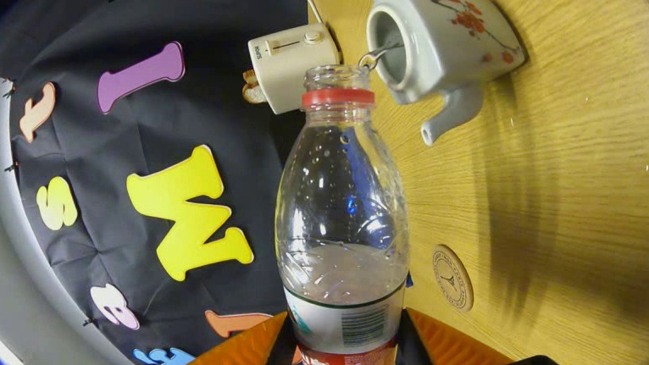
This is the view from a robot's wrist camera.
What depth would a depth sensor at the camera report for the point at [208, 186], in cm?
The picture puts the point at [208, 186] at a depth of 58.4 centimetres.
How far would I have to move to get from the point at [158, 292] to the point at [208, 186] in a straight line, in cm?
Going straight from the point at [158, 292] to the point at [208, 186] covers 43.3 centimetres.
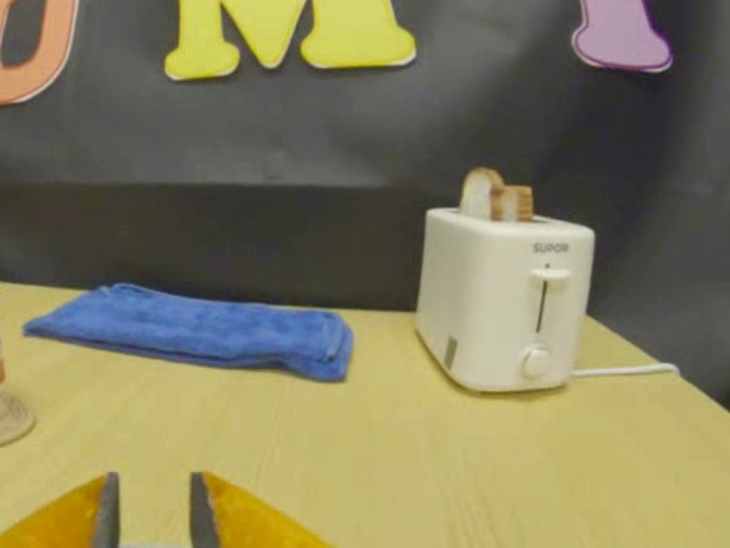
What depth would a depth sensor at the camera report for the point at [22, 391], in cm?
The picture puts the point at [22, 391] at a depth of 33.6 centimetres.
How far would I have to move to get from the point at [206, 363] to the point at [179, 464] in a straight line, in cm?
Going straight from the point at [206, 363] to the point at [179, 464] covers 18.8 centimetres.
